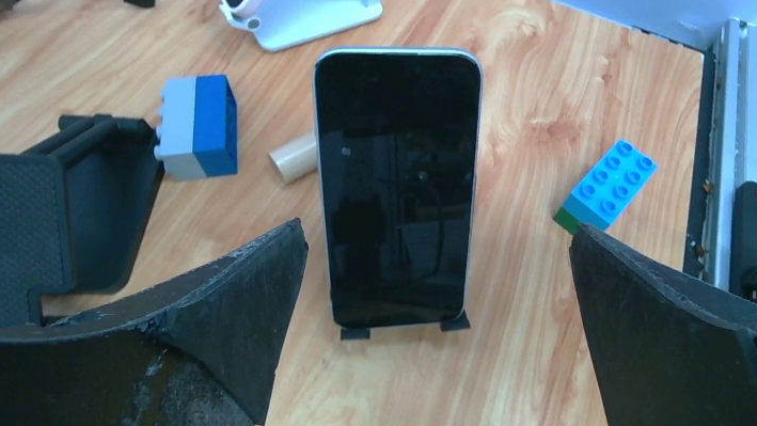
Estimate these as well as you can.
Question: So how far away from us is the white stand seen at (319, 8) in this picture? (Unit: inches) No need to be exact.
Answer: Depth: 16 in.

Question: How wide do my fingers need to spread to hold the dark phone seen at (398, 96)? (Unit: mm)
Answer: Just about 70 mm.

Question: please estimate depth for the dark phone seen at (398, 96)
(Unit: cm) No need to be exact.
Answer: Looks like 19 cm.

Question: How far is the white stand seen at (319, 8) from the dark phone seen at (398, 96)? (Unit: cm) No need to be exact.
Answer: approx 25 cm

